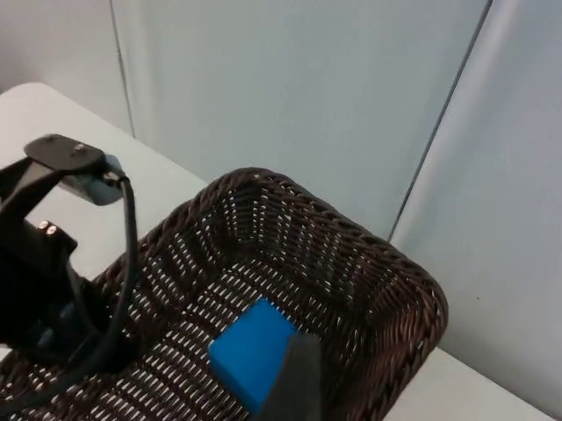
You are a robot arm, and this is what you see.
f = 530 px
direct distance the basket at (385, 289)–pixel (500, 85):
199 millimeters
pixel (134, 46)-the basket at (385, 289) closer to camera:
the basket at (385, 289)
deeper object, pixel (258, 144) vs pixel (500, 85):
pixel (258, 144)
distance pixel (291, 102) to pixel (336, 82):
68 millimeters
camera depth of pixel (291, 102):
546 millimeters
